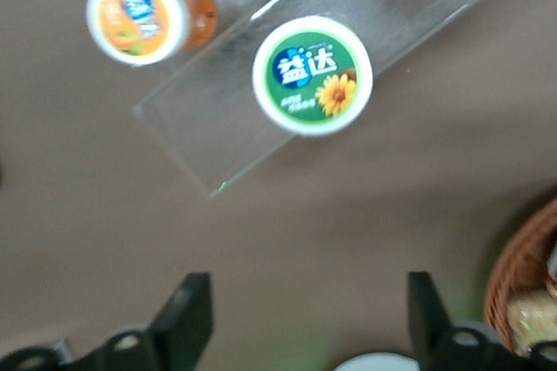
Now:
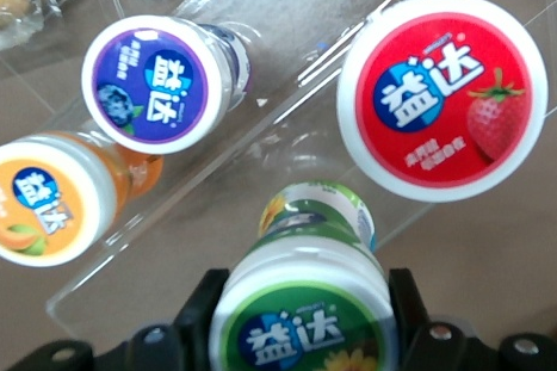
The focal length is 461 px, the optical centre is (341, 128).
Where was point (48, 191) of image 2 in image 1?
[146, 7]
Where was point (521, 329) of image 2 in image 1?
[496, 204]
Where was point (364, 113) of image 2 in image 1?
out of view
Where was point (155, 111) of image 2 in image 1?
out of view
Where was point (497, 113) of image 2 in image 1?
out of view
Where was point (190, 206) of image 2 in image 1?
[240, 36]
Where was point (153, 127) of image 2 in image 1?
out of view
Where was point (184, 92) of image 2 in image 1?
out of view
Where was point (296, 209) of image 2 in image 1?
hidden
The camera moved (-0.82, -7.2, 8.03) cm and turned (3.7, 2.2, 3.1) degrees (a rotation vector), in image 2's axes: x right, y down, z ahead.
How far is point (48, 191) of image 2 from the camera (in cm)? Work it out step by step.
Same point in image 1: (146, 7)
Lens distortion: small
With the camera's turn undone = (146, 7) rotated by (-3.7, -2.2, -3.1) degrees = (122, 48)
Shift in y = 48 - 191 = -143 px
Pixels from centre = 48 - 128 = -80 px
Depth = (focal length * move down - pixels from centre * move ahead) / shift = (461 * (-7.2) - (-80) * 8.03) / (-143) = (-3319.2 - (-642.4)) / (-143) = -2676.8 / (-143) = 18.7 cm
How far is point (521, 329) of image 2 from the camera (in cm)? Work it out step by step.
Same point in image 1: (496, 204)
Lens distortion: small
With the camera's turn undone = (496, 204) rotated by (-3.7, -2.2, -3.1) degrees = (483, 226)
Shift in y = 226 - 329 = -103 px
Pixels from centre = 226 - 128 = 98 px
Depth = (focal length * move down - pixels from centre * move ahead) / shift = (461 * (-7.2) - 98 * 8.03) / (-103) = (-3319.2 - 786.94) / (-103) = -4106.14 / (-103) = 39.9 cm
